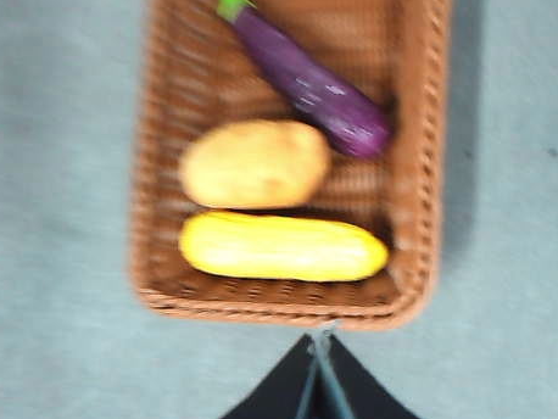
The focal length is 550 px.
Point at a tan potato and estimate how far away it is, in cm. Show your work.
Location: (256, 165)
Endpoints: (179, 164), (330, 164)
Apparent span = 330 - 179 = 151 px
Actual span ~ 9.4 cm
Distance from the camera = focal length * actual span / apparent span = 550 * 9.4 / 151 = 34.2 cm
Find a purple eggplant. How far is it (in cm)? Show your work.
Location: (310, 77)
Endpoints: (278, 91), (311, 57)
Apparent span = sqrt((311 - 278)**2 + (91 - 57)**2) = 47 px
Actual span ~ 3.0 cm
Distance from the camera = focal length * actual span / apparent span = 550 * 3.0 / 47 = 35.1 cm
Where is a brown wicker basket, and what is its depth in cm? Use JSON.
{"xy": [416, 132], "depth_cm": 32.3}
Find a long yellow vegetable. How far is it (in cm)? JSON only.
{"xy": [282, 247], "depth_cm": 33.8}
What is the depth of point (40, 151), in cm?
43.7
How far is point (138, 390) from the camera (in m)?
0.410
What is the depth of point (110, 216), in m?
0.423
